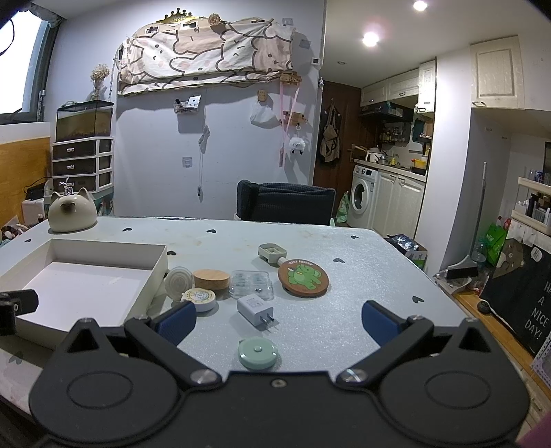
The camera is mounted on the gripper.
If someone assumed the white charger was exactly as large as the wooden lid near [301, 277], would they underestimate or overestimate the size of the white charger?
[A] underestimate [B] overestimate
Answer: [B] overestimate
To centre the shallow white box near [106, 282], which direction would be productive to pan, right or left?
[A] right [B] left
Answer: [B] left
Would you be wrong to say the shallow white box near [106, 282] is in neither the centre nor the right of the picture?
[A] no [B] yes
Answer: [A] no
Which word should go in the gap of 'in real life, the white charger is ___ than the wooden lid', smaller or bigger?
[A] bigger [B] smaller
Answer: [B] smaller
